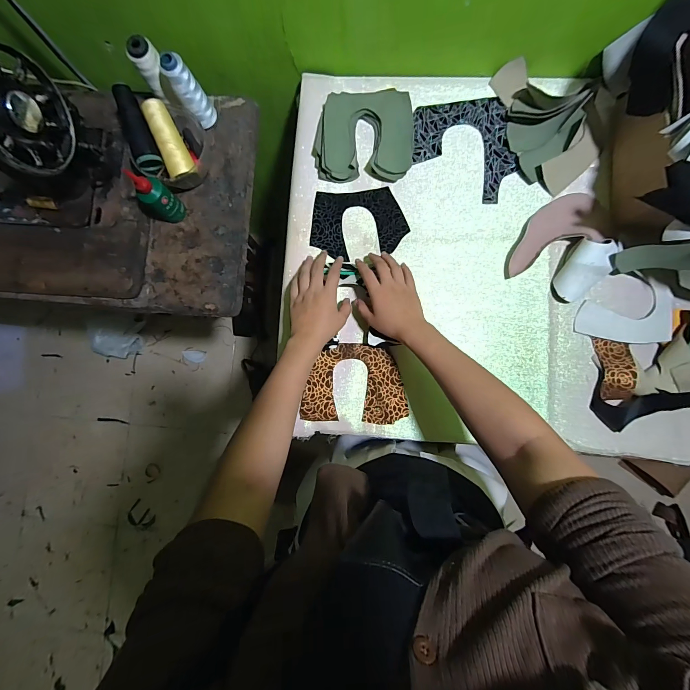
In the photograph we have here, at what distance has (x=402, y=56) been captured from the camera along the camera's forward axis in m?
0.523

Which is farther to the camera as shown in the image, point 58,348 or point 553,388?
point 58,348

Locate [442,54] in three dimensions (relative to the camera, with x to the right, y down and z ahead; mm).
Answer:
(154, -457, 514)

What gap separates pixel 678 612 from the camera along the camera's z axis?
17.8cm

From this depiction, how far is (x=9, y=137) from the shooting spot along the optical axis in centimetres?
39.6

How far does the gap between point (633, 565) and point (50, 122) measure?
2.526ft

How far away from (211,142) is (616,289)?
2.325 ft

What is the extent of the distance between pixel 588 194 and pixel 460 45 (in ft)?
0.996

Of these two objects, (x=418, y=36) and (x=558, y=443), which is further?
(x=418, y=36)

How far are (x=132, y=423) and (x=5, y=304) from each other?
0.673 meters

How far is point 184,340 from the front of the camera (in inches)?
49.40

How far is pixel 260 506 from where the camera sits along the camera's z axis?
0.325m

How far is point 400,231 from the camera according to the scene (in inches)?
21.25

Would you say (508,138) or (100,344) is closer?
(508,138)

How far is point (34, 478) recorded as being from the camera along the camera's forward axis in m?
1.329

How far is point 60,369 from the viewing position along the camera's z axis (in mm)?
1286

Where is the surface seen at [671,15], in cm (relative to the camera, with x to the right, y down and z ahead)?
(37.2, -37.6, 37.2)

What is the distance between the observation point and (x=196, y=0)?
472 millimetres

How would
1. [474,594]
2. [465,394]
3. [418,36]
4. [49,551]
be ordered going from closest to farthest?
1. [474,594]
2. [465,394]
3. [418,36]
4. [49,551]

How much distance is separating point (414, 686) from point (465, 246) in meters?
0.519

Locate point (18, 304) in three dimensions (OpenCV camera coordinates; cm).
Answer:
(-126.6, -15.6, 126.5)

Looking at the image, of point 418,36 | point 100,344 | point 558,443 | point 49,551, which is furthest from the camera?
point 49,551

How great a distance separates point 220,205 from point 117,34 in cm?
29.8
